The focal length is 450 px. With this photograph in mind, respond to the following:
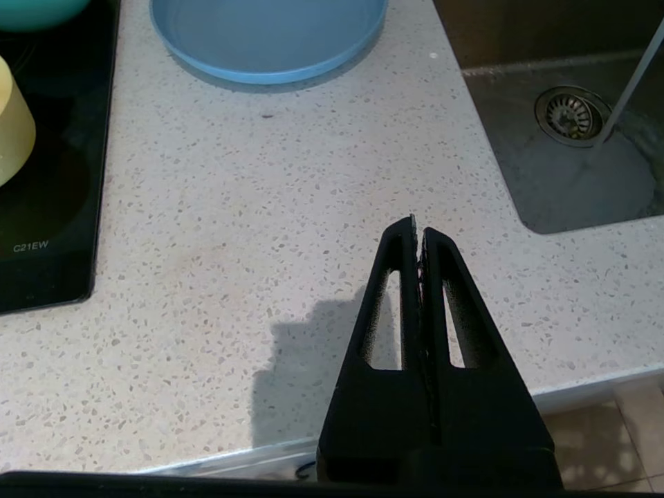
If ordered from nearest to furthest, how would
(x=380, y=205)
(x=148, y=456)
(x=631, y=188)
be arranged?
(x=148, y=456), (x=380, y=205), (x=631, y=188)

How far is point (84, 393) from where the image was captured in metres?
0.265

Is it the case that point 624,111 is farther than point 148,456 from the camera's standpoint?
Yes

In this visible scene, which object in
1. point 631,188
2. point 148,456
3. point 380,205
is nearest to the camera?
point 148,456

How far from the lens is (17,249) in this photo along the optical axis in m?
0.305

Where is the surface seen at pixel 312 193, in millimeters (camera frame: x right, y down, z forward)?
(-13, -39, 321)

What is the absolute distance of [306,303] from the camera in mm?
284

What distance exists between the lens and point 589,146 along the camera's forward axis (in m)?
0.619

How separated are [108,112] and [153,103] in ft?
0.112

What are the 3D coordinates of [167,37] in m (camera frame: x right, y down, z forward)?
(-0.126, -0.164, 0.363)

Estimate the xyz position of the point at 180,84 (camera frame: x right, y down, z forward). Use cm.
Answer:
(-11.8, -12.9, 36.8)

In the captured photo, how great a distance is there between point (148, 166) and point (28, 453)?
0.620 feet

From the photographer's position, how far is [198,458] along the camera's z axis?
0.808ft

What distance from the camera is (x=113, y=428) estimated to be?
256mm

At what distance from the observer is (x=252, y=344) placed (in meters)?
0.274

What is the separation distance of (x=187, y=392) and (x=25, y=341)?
0.103 metres

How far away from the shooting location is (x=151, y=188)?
12.81 inches

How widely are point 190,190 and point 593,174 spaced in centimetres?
54.0

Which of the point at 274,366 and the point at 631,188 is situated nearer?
the point at 274,366

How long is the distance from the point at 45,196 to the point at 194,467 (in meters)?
0.209

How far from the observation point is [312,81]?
37.1 centimetres

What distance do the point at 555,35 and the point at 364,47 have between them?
420 millimetres

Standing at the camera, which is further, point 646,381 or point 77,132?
point 77,132
